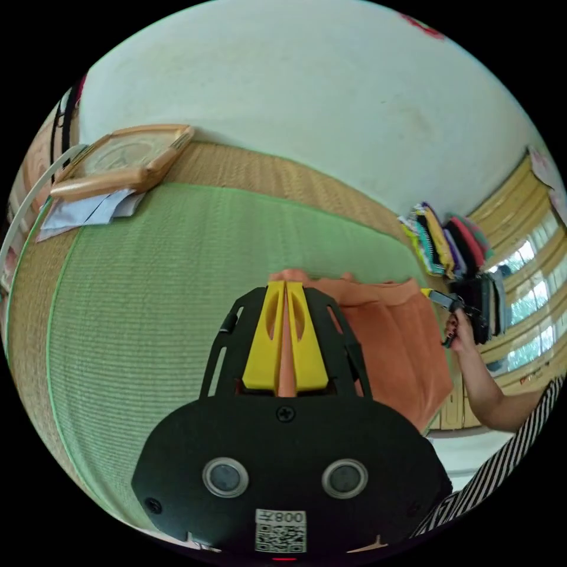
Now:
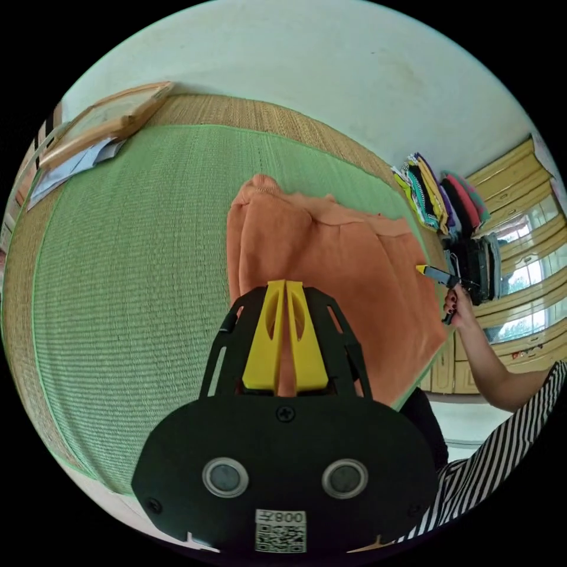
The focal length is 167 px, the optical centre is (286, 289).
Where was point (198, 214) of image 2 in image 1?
[225, 304]
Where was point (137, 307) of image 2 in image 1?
[172, 395]
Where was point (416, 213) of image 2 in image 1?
[423, 263]
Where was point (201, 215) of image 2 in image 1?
[229, 306]
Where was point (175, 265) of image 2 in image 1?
[207, 359]
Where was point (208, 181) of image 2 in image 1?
[233, 264]
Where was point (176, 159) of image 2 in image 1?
[199, 233]
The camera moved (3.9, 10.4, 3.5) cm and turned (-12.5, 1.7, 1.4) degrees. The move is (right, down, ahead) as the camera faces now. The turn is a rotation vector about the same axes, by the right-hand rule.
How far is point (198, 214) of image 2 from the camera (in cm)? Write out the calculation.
Same point in image 1: (225, 304)
Lens distortion: too large to triangulate
Depth by eye ≈ 26.8 cm
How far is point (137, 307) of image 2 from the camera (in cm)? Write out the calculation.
Same point in image 1: (172, 395)
Lens distortion: too large to triangulate
Depth by eye ≈ 19.7 cm
